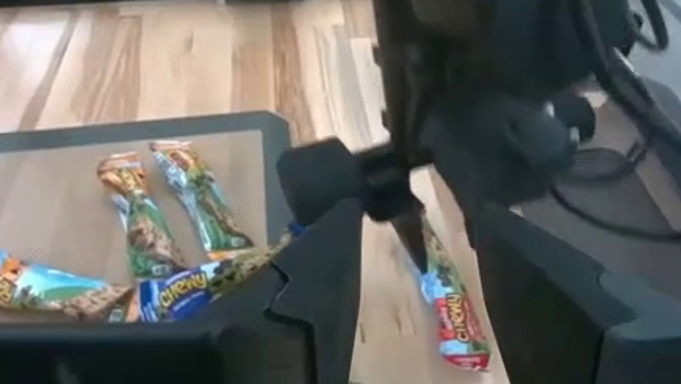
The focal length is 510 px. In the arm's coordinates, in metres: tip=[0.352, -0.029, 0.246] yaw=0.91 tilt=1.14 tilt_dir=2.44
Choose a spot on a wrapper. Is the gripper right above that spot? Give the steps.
Wrapper: pixel (154, 256)
Going straight down, the gripper lands: below the image
Offset right in the image ~ -0.150 m
Offset up in the image ~ 0.129 m
Image right, in the arm's axes = (cos(yaw), sin(yaw)) = (cos(0.91), sin(0.91)) = (0.614, 0.790)
Image up, in the arm's axes = (-sin(yaw), cos(yaw)) = (-0.790, 0.614)
Move = offset right * image right + offset up * image up = -0.150 * (0.614, 0.790) + 0.129 * (-0.790, 0.614) = (-0.194, -0.039) m
Target = tip + move = (0.352, -0.029) + (-0.194, -0.039) = (0.158, -0.068) m
Distance to move = sqrt((-0.194)**2 + (-0.039)**2) = 0.198 m
Lined up (within 0.02 m)? 0.198 >= 0.02, so no
